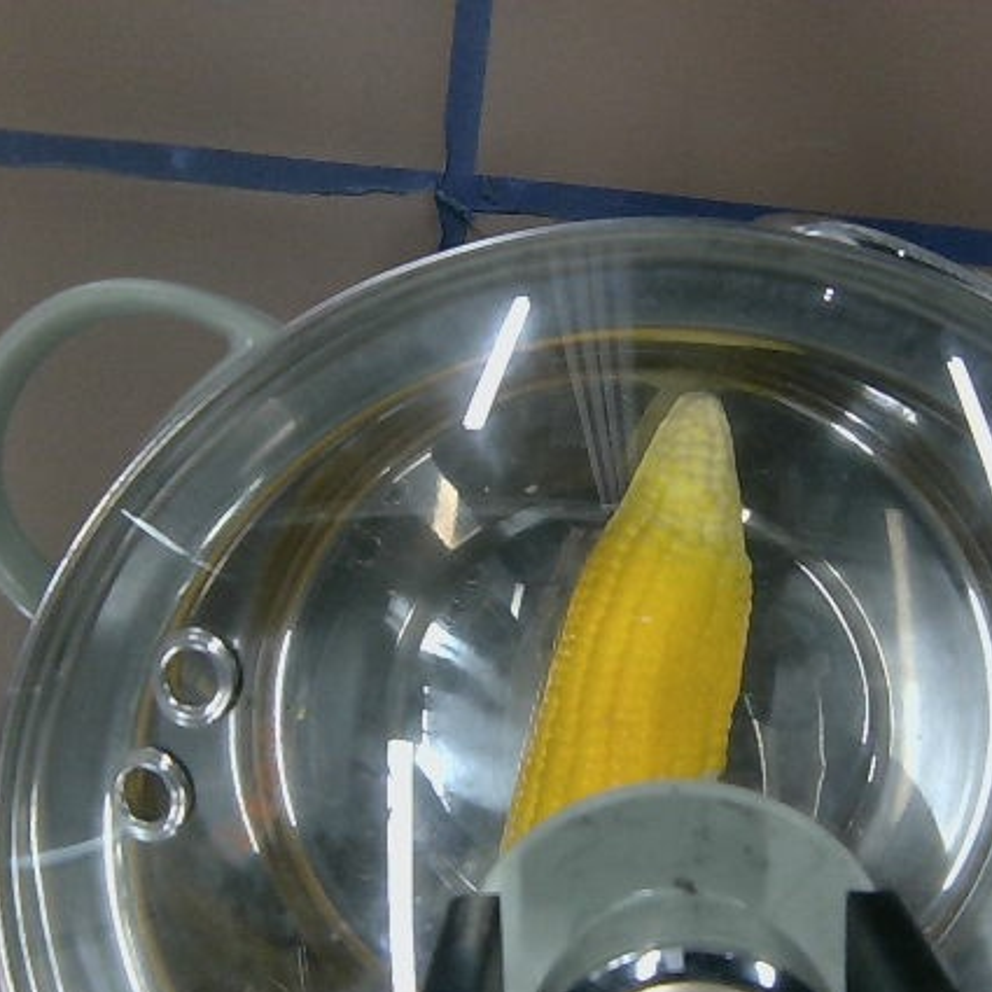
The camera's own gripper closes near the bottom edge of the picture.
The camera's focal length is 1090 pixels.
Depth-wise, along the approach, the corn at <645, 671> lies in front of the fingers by 8cm.
